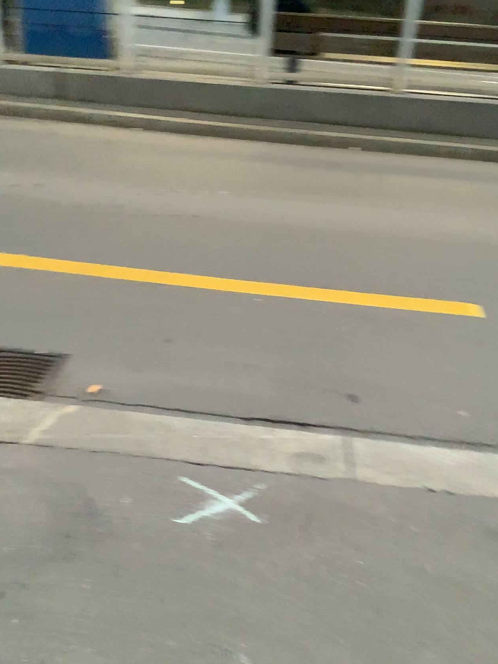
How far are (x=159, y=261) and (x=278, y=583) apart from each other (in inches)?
92.0

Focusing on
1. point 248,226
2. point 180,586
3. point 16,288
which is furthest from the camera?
point 248,226

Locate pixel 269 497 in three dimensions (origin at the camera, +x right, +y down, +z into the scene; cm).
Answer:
(6, 51, 195)

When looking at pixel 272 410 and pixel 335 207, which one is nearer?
pixel 272 410

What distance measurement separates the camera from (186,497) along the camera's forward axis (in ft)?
6.29

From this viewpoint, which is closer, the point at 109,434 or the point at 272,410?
the point at 109,434

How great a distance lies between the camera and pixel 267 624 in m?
1.53

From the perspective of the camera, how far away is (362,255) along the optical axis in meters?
3.97

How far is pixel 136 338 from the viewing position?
9.53 ft

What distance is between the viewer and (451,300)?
3474mm

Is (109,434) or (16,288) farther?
(16,288)

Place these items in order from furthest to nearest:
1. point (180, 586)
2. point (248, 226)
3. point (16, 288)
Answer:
point (248, 226) → point (16, 288) → point (180, 586)

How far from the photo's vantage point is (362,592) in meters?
1.65

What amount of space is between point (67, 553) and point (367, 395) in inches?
56.1

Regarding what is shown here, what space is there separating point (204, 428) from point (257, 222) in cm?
234

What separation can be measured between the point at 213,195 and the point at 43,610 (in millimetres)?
3651

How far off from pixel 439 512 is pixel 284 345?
3.90 ft

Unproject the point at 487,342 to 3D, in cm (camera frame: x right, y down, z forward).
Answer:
(117, 5, 312)

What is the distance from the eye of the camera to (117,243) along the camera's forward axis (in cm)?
382

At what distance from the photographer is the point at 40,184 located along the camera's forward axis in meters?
4.69

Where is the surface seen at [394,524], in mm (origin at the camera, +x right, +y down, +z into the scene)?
(436, 573, 1894)

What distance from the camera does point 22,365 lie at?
8.67ft

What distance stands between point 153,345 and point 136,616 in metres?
1.49
